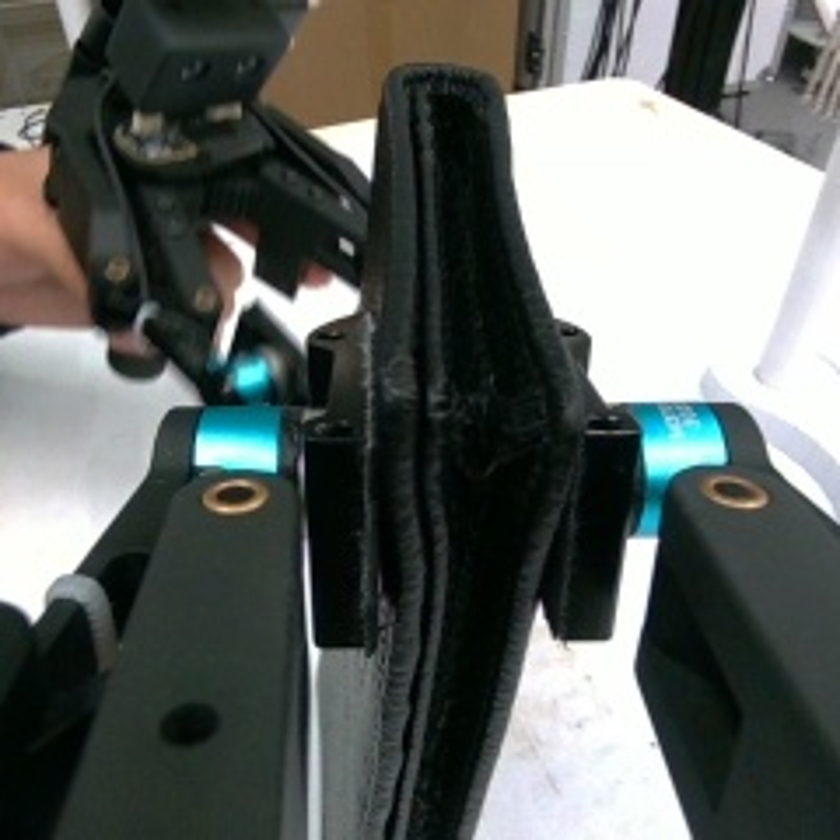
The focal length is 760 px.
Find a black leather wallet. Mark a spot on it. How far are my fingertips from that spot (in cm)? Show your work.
Where the fingertips would meet: at (441, 463), depth: about 11.2 cm
Black leather wallet: at (477, 421), depth: about 7.7 cm
Ahead = object depth - fingertip depth = 7.7 - 11.2 = -3.5 cm
Right of the fingertips: about 0.1 cm
Down from the fingertips: about -0.6 cm
Straight-line distance = sqrt(ahead^2 + right^2 + down^2) = sqrt((-3.5)^2 + 0.1^2 + (-0.6)^2) = 3.6 cm
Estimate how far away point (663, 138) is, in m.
0.57
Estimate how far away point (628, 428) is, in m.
0.09
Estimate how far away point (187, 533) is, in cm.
6.9
